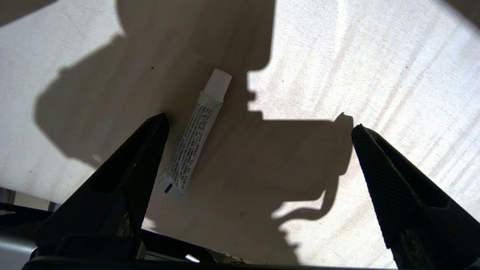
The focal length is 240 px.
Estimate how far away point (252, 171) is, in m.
0.14
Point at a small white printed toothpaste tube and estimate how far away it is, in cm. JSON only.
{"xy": [177, 174], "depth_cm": 13.6}
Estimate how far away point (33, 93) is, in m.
0.11
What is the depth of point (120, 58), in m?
0.11
